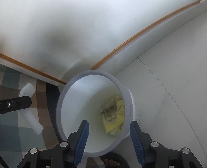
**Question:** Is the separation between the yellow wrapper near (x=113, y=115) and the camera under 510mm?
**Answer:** yes

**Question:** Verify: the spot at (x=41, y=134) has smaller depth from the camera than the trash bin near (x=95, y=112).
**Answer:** yes

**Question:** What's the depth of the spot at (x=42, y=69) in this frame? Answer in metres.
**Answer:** 0.293

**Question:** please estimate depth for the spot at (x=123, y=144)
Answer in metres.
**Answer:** 0.377

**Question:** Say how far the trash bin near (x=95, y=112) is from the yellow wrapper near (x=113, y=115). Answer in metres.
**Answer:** 0.071

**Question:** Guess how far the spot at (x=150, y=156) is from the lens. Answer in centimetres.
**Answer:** 5.7

